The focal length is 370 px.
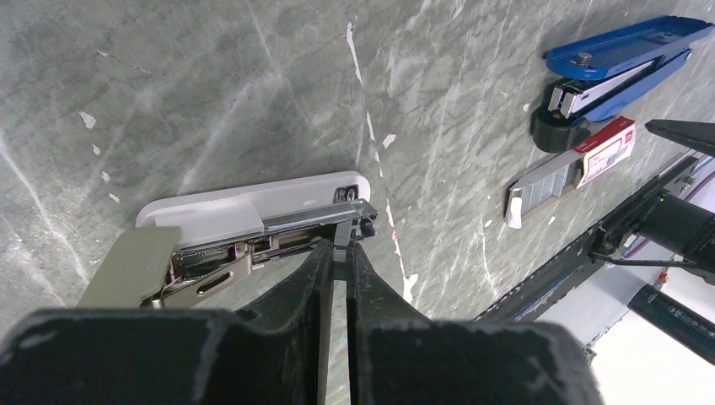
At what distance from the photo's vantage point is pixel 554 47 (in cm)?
22.5

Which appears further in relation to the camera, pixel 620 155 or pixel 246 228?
pixel 620 155

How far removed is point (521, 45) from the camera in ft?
0.686

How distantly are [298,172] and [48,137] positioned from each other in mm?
92

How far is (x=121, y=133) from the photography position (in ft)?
0.412

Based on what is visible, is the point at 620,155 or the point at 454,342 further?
the point at 620,155

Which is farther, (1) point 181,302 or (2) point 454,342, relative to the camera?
(1) point 181,302

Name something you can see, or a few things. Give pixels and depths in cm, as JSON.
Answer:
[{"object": "white stapler", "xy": [253, 207], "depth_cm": 15.1}]

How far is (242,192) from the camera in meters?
0.153

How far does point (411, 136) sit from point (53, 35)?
0.499 ft

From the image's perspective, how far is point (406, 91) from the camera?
0.597 feet

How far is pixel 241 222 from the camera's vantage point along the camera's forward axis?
0.465ft

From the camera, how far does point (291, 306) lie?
0.082 meters

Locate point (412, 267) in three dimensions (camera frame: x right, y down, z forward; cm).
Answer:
(4.1, 4.6, 26.7)

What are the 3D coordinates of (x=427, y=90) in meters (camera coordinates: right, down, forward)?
(0.037, -0.059, 0.189)

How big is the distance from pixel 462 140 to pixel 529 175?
0.310 feet

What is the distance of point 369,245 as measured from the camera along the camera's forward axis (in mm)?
228
